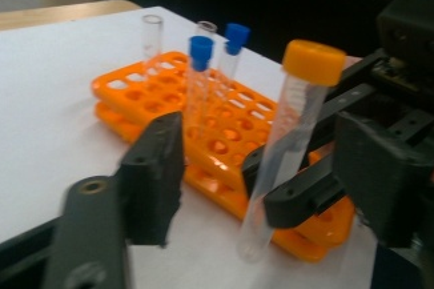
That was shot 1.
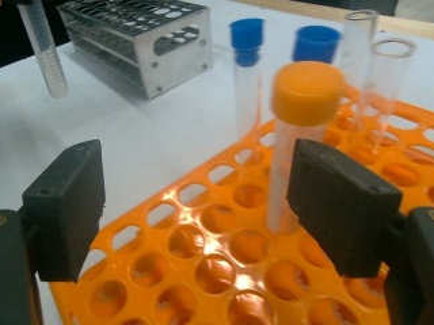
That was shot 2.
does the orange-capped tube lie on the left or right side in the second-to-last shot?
right
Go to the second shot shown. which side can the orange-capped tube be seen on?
right
